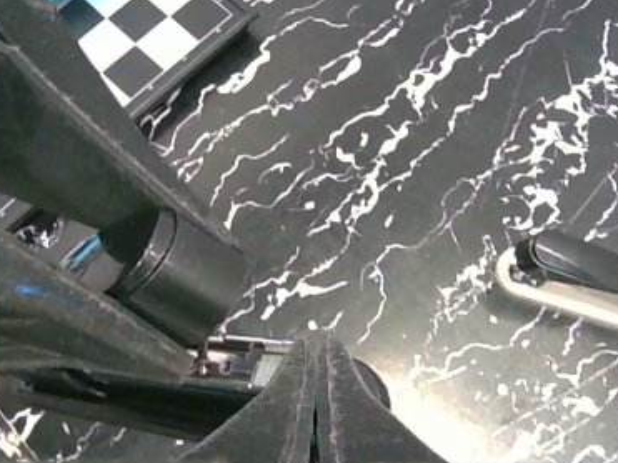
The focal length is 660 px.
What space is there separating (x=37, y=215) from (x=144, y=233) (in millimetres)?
386

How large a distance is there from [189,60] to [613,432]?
0.407 m

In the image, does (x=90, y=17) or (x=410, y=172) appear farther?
(x=90, y=17)

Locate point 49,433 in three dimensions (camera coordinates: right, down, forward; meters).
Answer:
(-0.176, 0.138, 0.439)

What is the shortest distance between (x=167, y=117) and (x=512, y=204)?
0.274m

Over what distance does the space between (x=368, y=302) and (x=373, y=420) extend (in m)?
0.369

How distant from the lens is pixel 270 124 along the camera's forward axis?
1.690 ft

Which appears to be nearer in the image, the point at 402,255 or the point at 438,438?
the point at 438,438

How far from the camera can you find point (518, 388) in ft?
1.422

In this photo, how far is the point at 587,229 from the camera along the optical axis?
0.472m

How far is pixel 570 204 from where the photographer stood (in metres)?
0.479

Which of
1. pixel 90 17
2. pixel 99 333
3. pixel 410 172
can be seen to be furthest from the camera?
pixel 90 17

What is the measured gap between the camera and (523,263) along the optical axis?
41.9cm

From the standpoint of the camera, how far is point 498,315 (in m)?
0.452

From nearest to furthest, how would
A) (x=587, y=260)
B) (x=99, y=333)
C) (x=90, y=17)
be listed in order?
(x=99, y=333) < (x=587, y=260) < (x=90, y=17)

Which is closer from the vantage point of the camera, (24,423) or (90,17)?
(24,423)

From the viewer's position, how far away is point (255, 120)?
0.517 m

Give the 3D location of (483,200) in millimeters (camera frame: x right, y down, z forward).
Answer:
(130, -23, 484)

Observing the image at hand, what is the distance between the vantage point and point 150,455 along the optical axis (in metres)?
0.430

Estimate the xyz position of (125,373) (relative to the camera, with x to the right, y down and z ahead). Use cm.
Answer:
(-4.3, 3.4, 15.4)

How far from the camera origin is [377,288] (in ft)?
1.521

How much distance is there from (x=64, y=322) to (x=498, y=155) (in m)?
0.417

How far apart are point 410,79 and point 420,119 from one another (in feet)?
0.121
